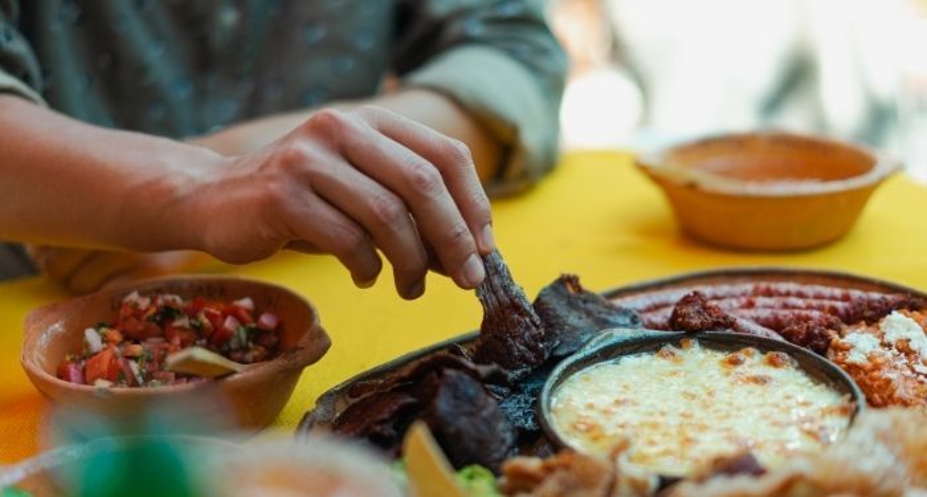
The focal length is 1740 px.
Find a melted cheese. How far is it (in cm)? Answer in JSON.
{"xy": [698, 407], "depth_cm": 71.6}
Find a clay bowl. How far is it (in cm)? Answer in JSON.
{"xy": [707, 339], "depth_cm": 76.8}
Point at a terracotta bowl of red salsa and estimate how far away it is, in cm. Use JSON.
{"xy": [172, 392], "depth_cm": 73.1}
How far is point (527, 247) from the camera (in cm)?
101.8
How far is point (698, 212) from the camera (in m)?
1.001
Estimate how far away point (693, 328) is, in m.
0.773
